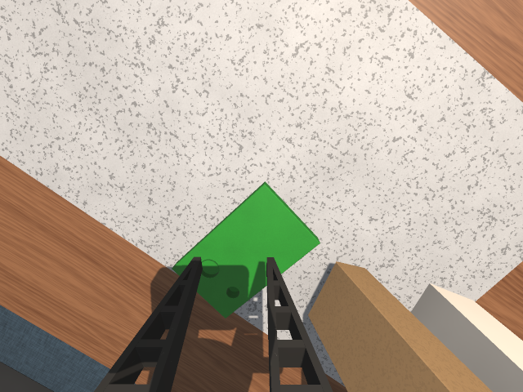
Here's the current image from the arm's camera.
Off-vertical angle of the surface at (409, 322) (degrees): 0 degrees
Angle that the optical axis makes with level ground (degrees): 76 degrees
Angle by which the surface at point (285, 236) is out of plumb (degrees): 90 degrees
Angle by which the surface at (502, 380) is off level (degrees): 90 degrees
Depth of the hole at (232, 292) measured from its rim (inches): 0.3 in
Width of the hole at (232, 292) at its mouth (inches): 0.4 in
